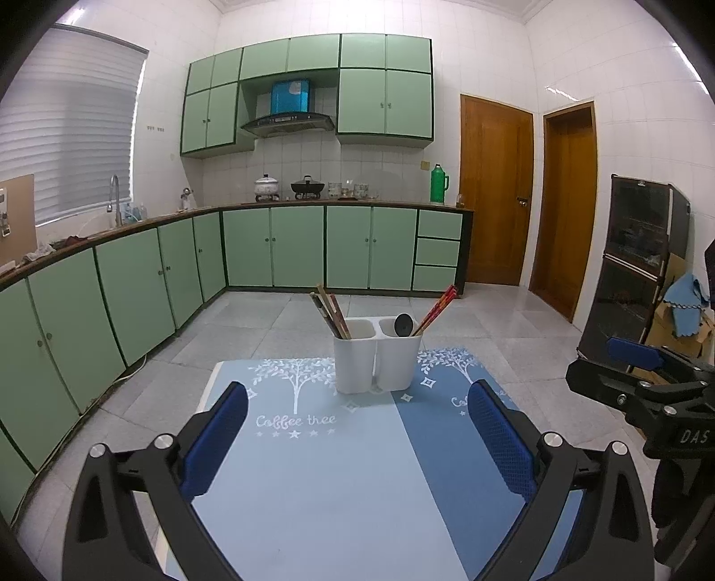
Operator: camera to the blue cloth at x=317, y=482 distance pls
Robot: 30.4 cm.
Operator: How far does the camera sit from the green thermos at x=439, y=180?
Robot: 196.7 cm.
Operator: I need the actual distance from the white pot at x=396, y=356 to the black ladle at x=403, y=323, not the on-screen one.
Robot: 6.7 cm.
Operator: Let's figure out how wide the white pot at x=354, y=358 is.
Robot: 6.7 cm.
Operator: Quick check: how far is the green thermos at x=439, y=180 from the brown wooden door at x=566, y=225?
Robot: 142.1 cm.
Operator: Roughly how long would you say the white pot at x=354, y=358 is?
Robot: 13.6 cm.
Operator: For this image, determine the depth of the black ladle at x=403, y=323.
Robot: 48.8 cm.
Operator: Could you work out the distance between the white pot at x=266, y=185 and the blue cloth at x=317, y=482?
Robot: 238.7 cm.
